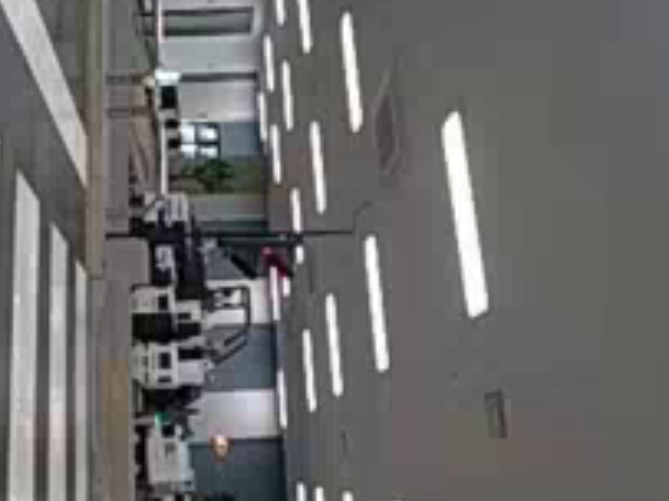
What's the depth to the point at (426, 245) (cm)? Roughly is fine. Close to 537 cm.
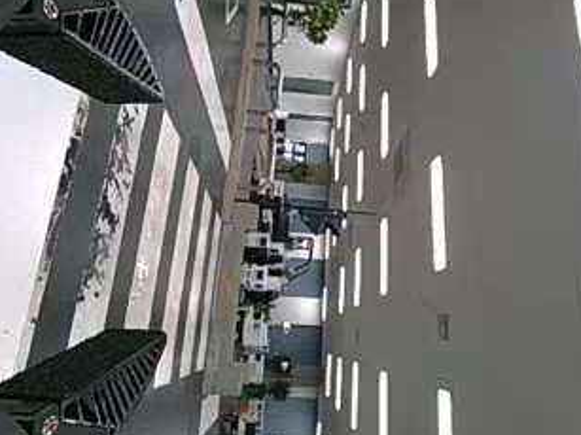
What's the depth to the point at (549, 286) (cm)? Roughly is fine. Close to 242 cm.
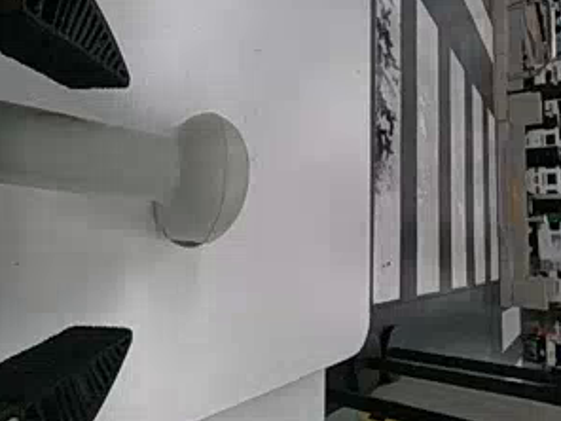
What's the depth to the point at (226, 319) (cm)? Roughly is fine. Close to 29 cm.
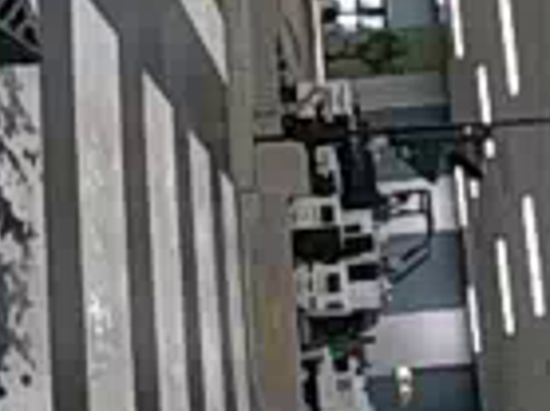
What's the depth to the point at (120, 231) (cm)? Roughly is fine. Close to 376 cm.
